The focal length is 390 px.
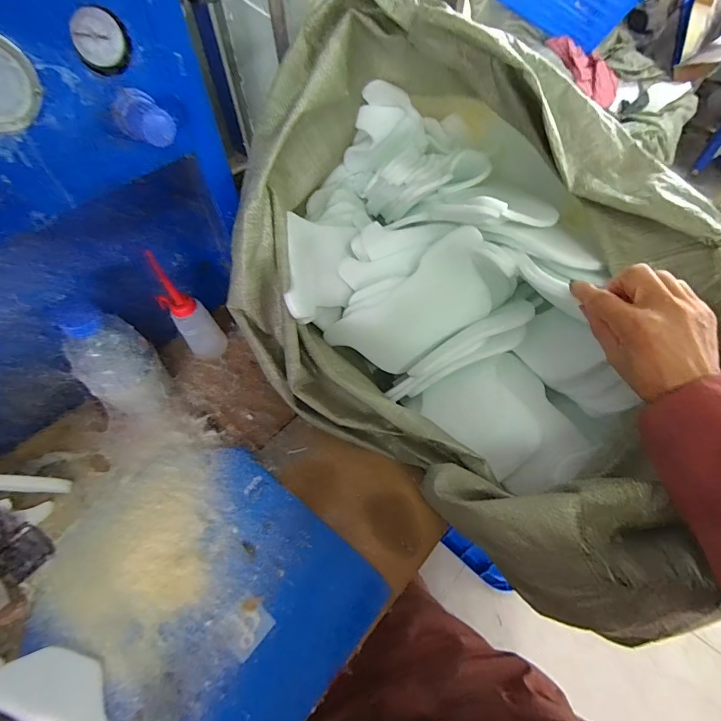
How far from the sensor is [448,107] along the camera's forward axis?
600mm

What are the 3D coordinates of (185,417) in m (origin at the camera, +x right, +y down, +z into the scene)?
(-0.242, 0.080, 0.546)

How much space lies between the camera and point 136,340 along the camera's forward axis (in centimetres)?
48.7

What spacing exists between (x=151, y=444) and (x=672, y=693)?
121.5 centimetres

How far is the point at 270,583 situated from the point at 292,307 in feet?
1.006

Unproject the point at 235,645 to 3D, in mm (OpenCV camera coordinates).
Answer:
(-128, 293, 406)

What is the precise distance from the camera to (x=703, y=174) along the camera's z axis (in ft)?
6.193

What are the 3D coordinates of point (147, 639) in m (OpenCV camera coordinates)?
(-0.220, 0.288, 0.407)

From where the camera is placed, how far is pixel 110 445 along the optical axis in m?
0.530

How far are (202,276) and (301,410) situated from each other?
28.0 centimetres

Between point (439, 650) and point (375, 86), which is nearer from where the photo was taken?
point (439, 650)

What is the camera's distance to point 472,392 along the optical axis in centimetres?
53.4

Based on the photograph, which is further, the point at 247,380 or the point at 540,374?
the point at 247,380

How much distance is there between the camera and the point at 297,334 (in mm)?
483

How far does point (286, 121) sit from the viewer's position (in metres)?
0.405

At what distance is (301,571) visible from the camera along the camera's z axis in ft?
1.435

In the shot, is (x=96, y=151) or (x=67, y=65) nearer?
(x=67, y=65)

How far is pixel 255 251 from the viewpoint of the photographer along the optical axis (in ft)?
1.456

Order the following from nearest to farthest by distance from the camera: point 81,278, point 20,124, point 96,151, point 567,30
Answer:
point 20,124, point 96,151, point 81,278, point 567,30

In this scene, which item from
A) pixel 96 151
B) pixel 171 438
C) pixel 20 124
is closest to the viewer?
pixel 20 124

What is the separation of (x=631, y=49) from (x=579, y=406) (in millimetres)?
2003

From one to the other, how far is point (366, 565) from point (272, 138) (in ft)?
1.538

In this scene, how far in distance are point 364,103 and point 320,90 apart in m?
0.186
